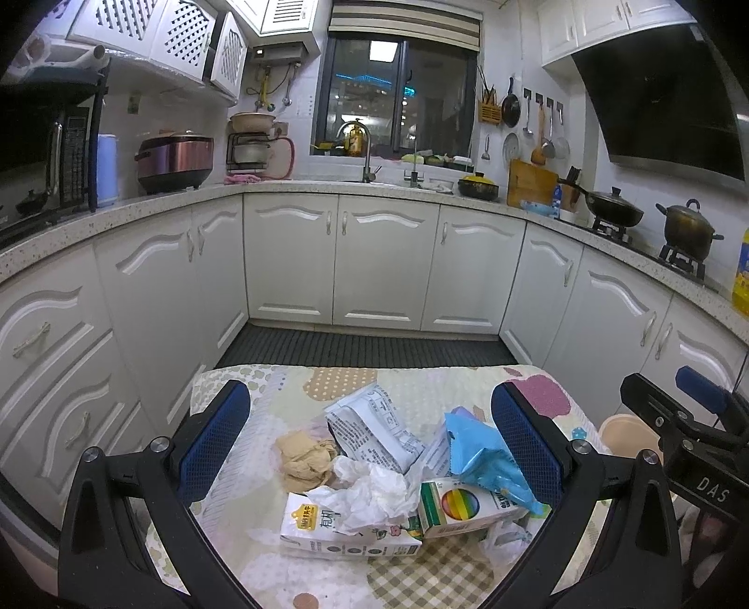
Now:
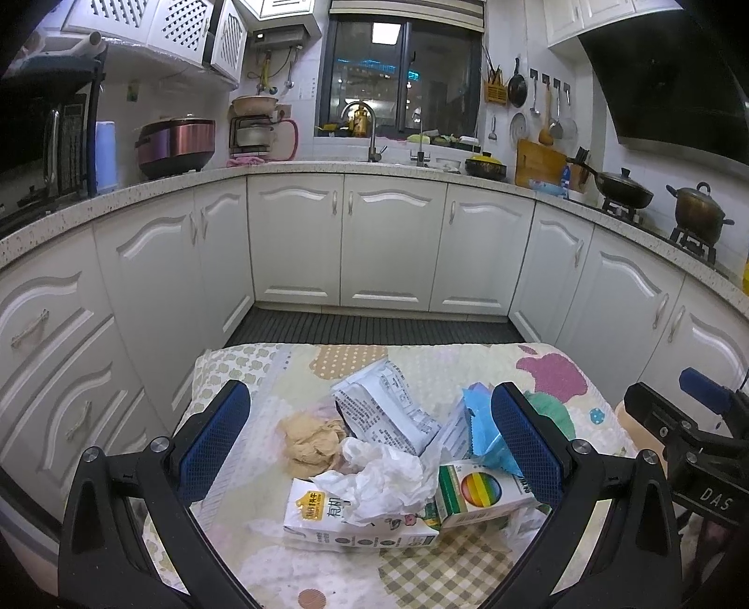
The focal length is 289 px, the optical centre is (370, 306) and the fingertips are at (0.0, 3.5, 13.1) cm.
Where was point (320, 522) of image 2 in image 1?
[314, 532]
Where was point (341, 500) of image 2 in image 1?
[332, 512]
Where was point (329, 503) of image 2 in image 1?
[321, 515]
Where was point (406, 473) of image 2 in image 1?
[391, 489]
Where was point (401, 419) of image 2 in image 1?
[388, 439]
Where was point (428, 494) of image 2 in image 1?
[411, 508]
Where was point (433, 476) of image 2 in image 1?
[416, 492]
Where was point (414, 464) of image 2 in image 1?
[399, 481]
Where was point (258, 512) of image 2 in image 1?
[257, 522]
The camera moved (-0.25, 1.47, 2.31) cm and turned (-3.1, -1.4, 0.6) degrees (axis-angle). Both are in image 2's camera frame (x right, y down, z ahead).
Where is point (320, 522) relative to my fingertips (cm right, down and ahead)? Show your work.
Match in image 1: (314, 532)
Lens distortion: too large to triangulate
Depth by eye ≈ 16.8 cm
Right of the camera ≈ -3.7 cm
Down from the camera ≈ 16.0 cm
From the fingertips = (right, down, depth) - fingertips = (-3.7, 16.0, 16.8) - (0.0, 3.5, 13.1) = (-3.7, 12.5, 3.7) cm
Between the fingers? no
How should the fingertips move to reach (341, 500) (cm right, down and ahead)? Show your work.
Match in image 1: (332, 512)
Lens distortion: too large to triangulate
Depth by eye ≈ 18.8 cm
Right of the camera ≈ -2.3 cm
Down from the camera ≈ 15.1 cm
From the fingertips = (right, down, depth) - fingertips = (-2.3, 15.1, 18.8) - (0.0, 3.5, 13.1) = (-2.3, 11.6, 5.7) cm
Between the fingers? no
